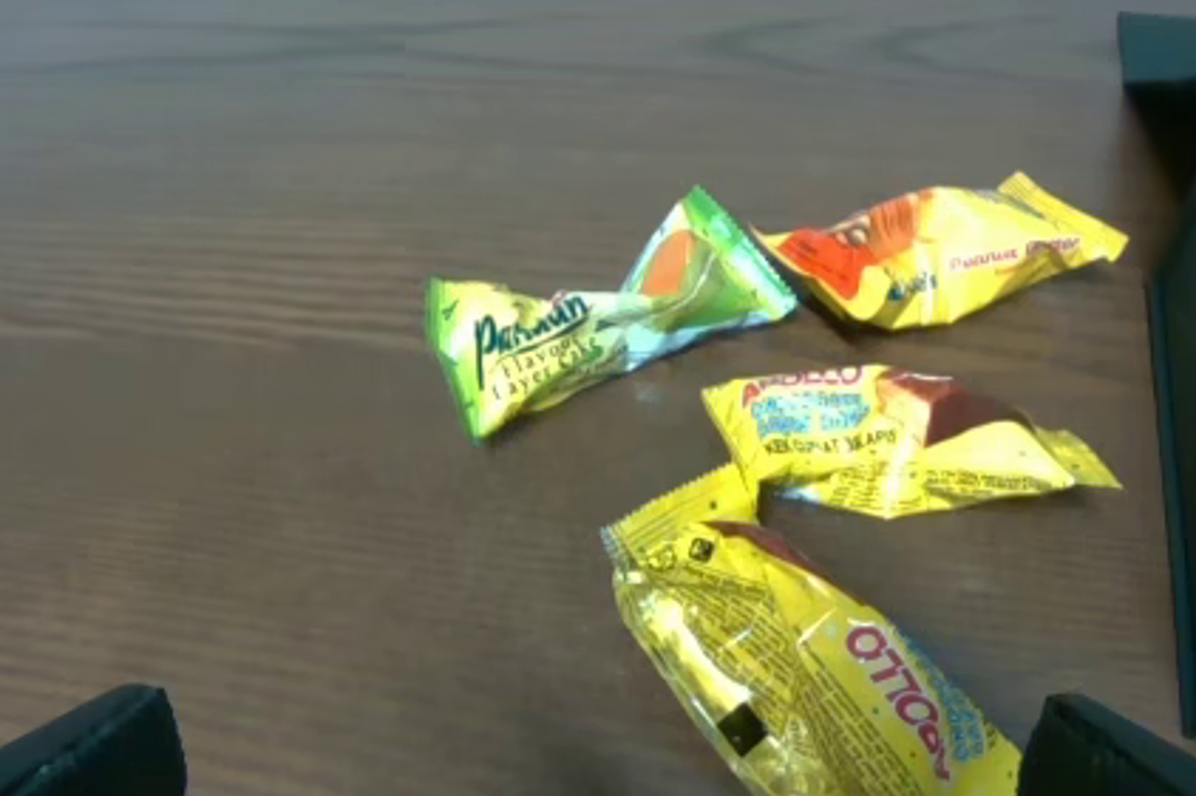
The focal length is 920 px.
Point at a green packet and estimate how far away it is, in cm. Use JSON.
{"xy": [525, 347], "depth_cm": 29.3}
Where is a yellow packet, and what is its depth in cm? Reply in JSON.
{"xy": [860, 743], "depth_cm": 19.9}
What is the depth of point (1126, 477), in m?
0.277
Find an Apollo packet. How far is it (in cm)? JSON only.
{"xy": [942, 247], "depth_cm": 31.2}
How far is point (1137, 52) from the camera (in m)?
0.452
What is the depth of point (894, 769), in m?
0.196
